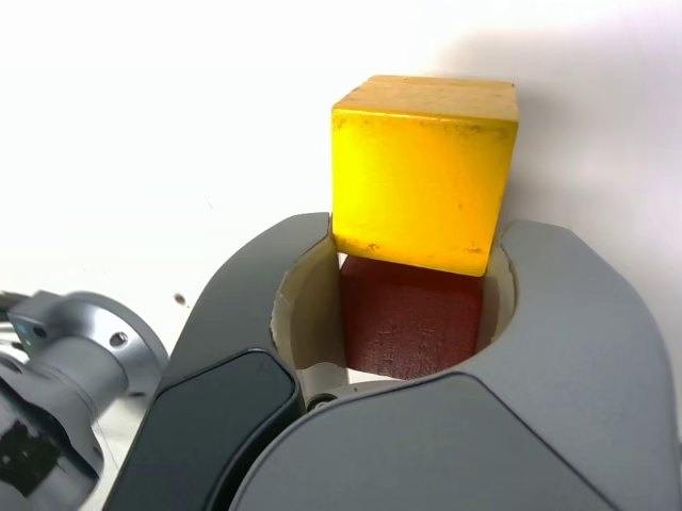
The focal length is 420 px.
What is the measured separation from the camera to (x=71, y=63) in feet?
0.715

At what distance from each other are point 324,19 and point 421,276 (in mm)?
128

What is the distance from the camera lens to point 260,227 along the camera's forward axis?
0.791ft

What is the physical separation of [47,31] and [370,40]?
16.9 centimetres

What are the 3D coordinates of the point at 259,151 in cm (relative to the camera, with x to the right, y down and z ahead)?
(-4.1, -5.4, 21.6)

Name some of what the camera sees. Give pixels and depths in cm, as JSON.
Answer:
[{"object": "yellow cube", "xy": [423, 171], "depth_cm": 9.4}, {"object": "red cube", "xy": [410, 315], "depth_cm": 11.4}]

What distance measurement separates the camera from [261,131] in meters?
0.210

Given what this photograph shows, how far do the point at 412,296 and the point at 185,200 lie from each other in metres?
0.178

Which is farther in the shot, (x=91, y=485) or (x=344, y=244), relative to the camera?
(x=91, y=485)

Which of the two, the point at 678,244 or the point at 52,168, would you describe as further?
the point at 52,168

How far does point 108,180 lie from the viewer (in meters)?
0.252

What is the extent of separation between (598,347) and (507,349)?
1.4 cm

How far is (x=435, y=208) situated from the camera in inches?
3.79

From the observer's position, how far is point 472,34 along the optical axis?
16.4 cm

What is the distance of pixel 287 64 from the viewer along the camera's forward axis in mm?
190

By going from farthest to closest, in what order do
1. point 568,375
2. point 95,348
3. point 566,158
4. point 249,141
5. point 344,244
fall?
point 95,348 → point 249,141 → point 566,158 → point 344,244 → point 568,375

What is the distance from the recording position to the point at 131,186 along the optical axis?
9.85 inches

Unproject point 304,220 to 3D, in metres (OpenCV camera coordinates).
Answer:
(-0.009, -0.010, 0.114)
